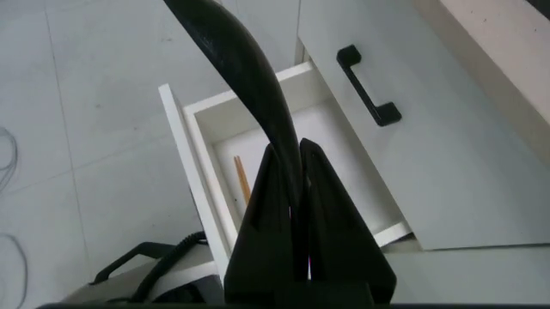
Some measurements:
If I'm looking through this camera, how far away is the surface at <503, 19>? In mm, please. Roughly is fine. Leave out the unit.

163

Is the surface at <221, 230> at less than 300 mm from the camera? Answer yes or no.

No.

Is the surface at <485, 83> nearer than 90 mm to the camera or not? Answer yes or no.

No.

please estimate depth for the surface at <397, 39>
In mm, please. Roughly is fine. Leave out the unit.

241

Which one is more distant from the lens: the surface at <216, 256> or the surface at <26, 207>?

surface at <26, 207>

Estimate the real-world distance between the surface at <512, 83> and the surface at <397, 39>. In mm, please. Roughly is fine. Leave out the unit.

112

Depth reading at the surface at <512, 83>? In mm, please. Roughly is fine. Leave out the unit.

150

